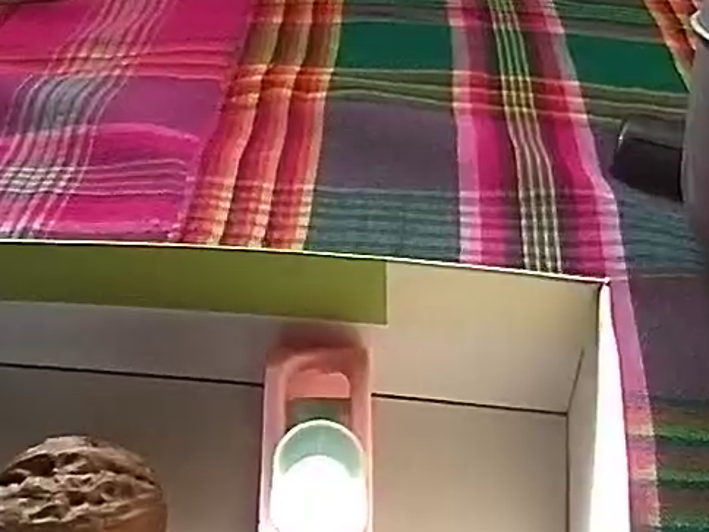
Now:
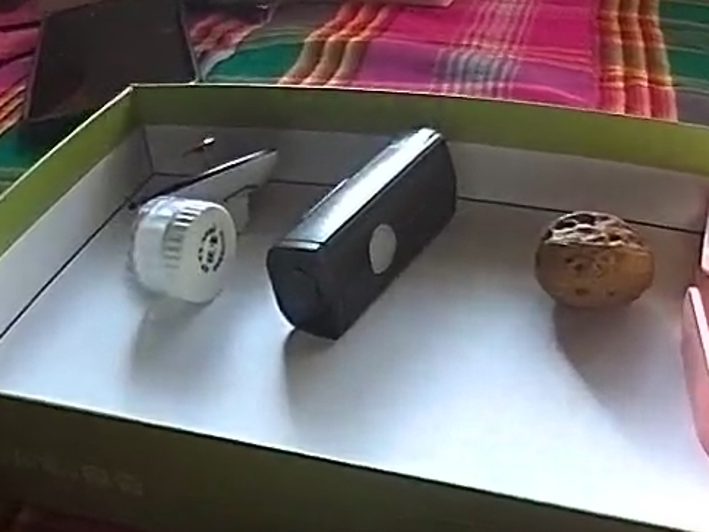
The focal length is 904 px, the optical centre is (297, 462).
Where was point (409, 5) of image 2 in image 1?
[24, 2]
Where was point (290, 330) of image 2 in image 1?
out of view
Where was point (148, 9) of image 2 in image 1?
out of view
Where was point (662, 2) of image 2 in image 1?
out of view
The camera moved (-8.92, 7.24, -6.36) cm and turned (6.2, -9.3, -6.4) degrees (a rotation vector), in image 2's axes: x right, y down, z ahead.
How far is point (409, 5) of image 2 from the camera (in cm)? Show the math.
In image 1: (24, 2)
Lens distortion: too large to triangulate
Depth by eye ≈ 40.1 cm
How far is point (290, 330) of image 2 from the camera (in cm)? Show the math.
In image 1: out of view, so can't triangulate
Depth by eye ≈ 22.8 cm
